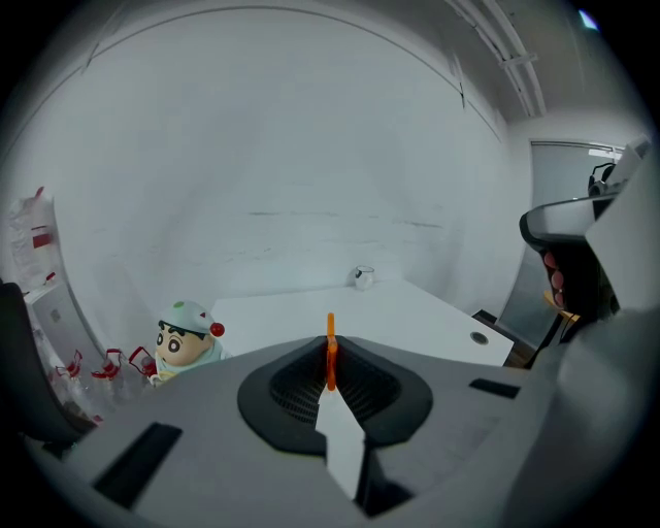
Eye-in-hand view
Of the spot at pixel (460, 286) and the spot at pixel (223, 339), the more remote from the camera is the spot at pixel (460, 286).
The spot at pixel (368, 276) is at a depth of 637 mm.
Between the spot at pixel (344, 129) and the spot at pixel (252, 144), the one that lies farther from the camera is the spot at pixel (344, 129).
Between the spot at pixel (457, 235) and the spot at pixel (249, 172), the one that comes first in depth is the spot at pixel (249, 172).
Straight-line distance, the spot at pixel (368, 276) to the spot at pixel (460, 286): 1037 mm.
The estimated distance from the spot at pixel (457, 235) to the spot at pixel (344, 129) is 951 mm.
